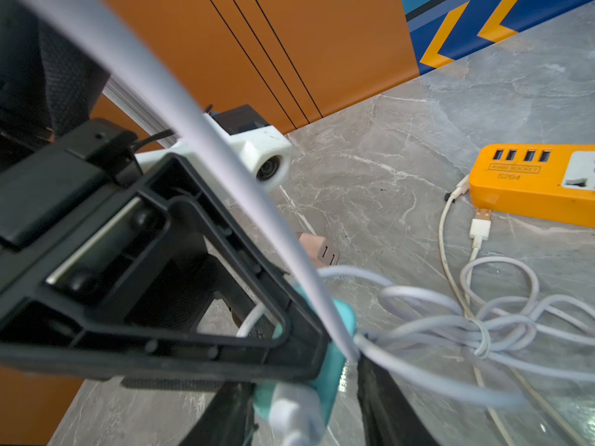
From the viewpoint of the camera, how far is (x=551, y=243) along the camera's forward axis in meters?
0.185

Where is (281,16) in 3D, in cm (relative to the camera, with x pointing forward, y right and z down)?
(41.6, -2.6, -32.5)

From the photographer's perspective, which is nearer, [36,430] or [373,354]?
[373,354]

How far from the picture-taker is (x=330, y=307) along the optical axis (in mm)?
73

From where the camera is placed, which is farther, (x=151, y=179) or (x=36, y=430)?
(x=36, y=430)

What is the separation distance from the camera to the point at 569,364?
149 mm

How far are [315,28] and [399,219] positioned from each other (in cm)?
34.6

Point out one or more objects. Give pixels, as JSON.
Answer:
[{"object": "bundled white cable", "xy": [481, 329]}]

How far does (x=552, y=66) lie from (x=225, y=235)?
398 mm

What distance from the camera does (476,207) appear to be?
23.2 cm

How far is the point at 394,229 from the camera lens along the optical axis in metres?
0.271

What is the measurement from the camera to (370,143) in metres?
0.376

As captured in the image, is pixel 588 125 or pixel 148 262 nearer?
pixel 148 262

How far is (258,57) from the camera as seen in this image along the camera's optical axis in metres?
0.480

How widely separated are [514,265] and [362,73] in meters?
0.395

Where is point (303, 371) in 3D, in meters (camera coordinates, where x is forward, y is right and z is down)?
(0.072, 0.002, 0.040)

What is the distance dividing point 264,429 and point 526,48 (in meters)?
0.508

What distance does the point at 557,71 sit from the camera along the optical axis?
10.17 inches
